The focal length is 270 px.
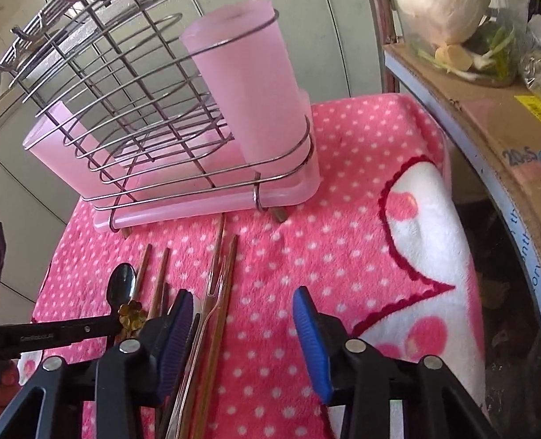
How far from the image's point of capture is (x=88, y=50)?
67.1cm

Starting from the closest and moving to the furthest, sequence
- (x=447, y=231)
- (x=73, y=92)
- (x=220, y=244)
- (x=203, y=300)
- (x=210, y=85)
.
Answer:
(x=210, y=85), (x=447, y=231), (x=203, y=300), (x=220, y=244), (x=73, y=92)

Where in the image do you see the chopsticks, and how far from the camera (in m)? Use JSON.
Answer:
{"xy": [213, 330], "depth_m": 0.197}

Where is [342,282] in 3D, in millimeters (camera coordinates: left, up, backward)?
(-54, -46, -192)

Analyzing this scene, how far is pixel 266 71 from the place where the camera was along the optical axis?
0.470ft

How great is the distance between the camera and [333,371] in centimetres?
7.0

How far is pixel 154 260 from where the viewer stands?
261 mm

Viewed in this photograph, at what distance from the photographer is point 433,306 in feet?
0.507

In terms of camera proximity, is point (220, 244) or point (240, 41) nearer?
point (240, 41)

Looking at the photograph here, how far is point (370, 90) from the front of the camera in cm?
90.8

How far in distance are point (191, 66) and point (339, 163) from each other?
79.4 cm

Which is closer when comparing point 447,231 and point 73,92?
point 447,231

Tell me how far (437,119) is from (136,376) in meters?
0.379

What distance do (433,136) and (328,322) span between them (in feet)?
0.907

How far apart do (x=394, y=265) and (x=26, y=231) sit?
1076 millimetres

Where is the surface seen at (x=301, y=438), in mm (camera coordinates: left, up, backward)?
(-25, -142, -134)

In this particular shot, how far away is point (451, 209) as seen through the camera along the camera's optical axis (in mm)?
184

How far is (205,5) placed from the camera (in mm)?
638
